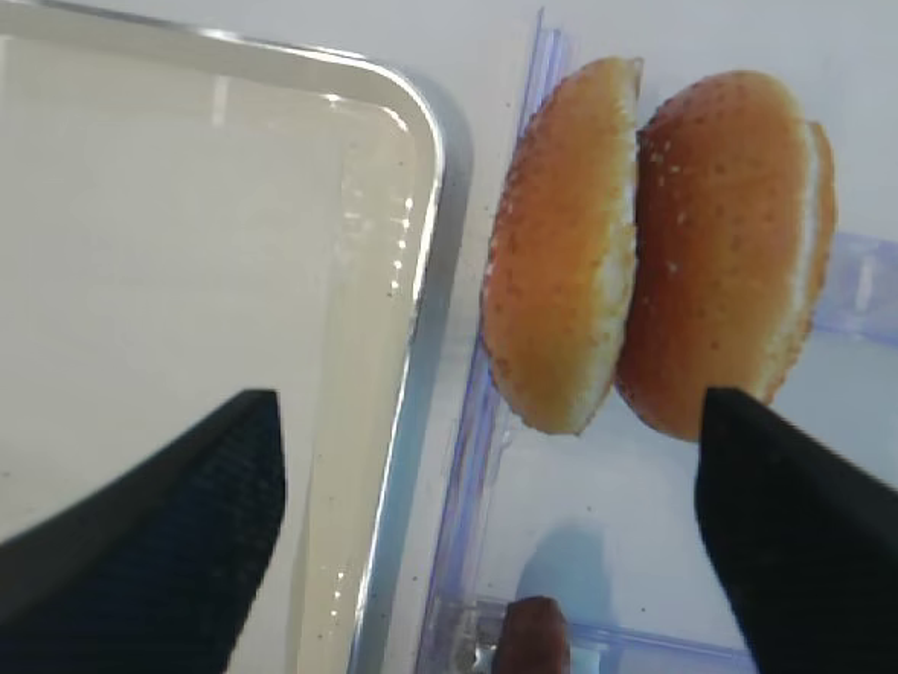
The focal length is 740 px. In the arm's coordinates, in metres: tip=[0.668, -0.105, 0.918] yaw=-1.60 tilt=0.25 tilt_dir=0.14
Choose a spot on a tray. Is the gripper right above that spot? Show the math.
Tray: pixel (218, 215)
Spot straight below the gripper: (497, 371)
Offset right in the image: about -0.095 m
Offset up in the image: about 0.031 m
Image right, in the arm's axes = (cos(yaw), sin(yaw)) = (cos(-1.60), sin(-1.60)) = (-0.029, -1.000)
Image up, in the arm's axes = (-sin(yaw), cos(yaw)) = (1.000, -0.029)
Move = offset right * image right + offset up * image up = -0.095 * (-0.029, -1.000) + 0.031 * (1.000, -0.029) = (0.034, 0.094) m
Target = tip + move = (0.668, -0.105) + (0.034, 0.094) = (0.702, -0.011) m
Length of the move = sqrt(0.034^2 + 0.094^2) = 0.100 m
Lined up (within 0.02 m)? 0.100 >= 0.02, so no
